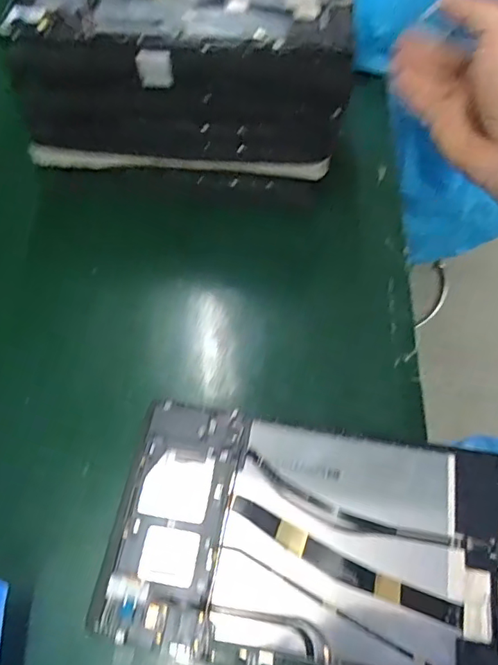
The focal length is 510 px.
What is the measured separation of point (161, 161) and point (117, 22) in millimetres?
94

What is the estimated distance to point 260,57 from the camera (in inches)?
14.90

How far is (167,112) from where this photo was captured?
414 mm

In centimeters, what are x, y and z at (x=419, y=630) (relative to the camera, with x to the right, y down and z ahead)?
(9.4, 16.7, 26.3)

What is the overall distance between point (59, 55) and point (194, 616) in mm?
377

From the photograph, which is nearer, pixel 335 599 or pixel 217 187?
pixel 335 599

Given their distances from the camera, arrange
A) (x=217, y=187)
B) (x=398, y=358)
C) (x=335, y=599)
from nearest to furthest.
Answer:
1. (x=335, y=599)
2. (x=398, y=358)
3. (x=217, y=187)

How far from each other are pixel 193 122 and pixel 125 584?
13.14 inches

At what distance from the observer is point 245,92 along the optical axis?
0.393m

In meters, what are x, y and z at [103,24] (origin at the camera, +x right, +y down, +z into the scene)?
(-0.104, -0.205, 0.397)

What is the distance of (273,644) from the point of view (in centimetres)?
25.5

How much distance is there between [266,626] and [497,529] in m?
0.149

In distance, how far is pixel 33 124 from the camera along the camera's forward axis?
427 millimetres

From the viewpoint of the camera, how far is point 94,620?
25.5 centimetres

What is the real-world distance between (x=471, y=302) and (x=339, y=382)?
40.37 inches

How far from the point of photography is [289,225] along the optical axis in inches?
19.08

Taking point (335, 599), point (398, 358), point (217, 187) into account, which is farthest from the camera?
point (217, 187)

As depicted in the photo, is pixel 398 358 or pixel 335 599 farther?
pixel 398 358

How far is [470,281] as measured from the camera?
1.290 metres

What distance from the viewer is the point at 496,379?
1234 millimetres

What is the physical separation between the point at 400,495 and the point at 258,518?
8.9 centimetres

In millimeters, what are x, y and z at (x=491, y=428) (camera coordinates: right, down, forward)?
(571, 245, 1224)
